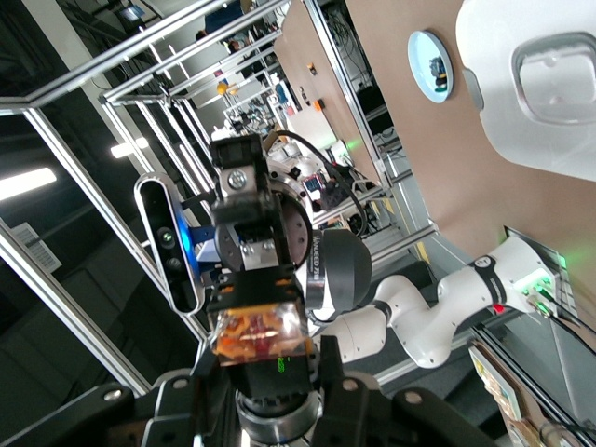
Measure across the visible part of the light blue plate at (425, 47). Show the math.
Physical size ≈ 18.0 cm
Opposite edges: (419, 31), (443, 102)
Apparent size = √((443 − 419)² + (102 − 31)²) = 75 px
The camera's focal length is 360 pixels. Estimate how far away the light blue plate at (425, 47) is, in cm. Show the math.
Distance from the camera = focal length × physical size / apparent size = 360 × 18.0 / 75 = 86.4 cm
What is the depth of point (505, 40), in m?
0.419
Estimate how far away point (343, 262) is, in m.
0.368
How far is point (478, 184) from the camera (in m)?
1.011
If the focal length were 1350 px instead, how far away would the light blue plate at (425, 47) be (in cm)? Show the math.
Distance from the camera = focal length × physical size / apparent size = 1350 × 18.0 / 75 = 324.0 cm
